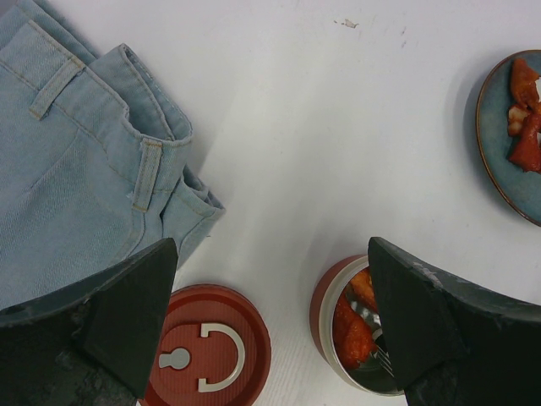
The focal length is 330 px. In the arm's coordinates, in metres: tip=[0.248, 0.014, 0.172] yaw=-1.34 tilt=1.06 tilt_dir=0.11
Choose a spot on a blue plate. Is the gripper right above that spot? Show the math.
Blue plate: pixel (519, 186)
Going straight down, the gripper lands at: (236, 252)
Gap right in the image ≈ 0.312 m
Gap up in the image ≈ 0.070 m
Image right, in the arm's axes = (cos(yaw), sin(yaw)) = (cos(-1.34), sin(-1.34)) = (0.229, -0.973)
Image up, in the arm's axes = (-sin(yaw), cos(yaw)) = (0.973, 0.229)
Move = gap right × image right + gap up × image up = 0.312 × (0.229, -0.973) + 0.070 × (0.973, 0.229) = (0.140, -0.288) m
Target = tip + move = (0.248, 0.014) + (0.140, -0.288) = (0.388, -0.274) m
Distance to move = √(0.140² + (-0.288)²) = 0.320 m
Lined up (within 0.02 m)? 0.320 ≥ 0.02, so no
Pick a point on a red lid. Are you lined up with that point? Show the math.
Red lid: pixel (213, 357)
Going straight down, the gripper lands at: (236, 252)
Gap right in the image ≈ -0.019 m
Gap up in the image ≈ -0.087 m
Image right, in the arm's axes = (cos(yaw), sin(yaw)) = (cos(-1.34), sin(-1.34)) = (0.229, -0.973)
Image up, in the arm's axes = (-sin(yaw), cos(yaw)) = (0.973, 0.229)
Move = gap right × image right + gap up × image up = -0.019 × (0.229, -0.973) + (-0.087) × (0.973, 0.229) = (-0.089, -0.001) m
Target = tip + move = (0.248, 0.014) + (-0.089, -0.001) = (0.159, 0.013) m
Distance to move = √((-0.089)² + (-0.001)²) = 0.089 m
Lined up (within 0.02 m)? 0.089 ≥ 0.02, so no
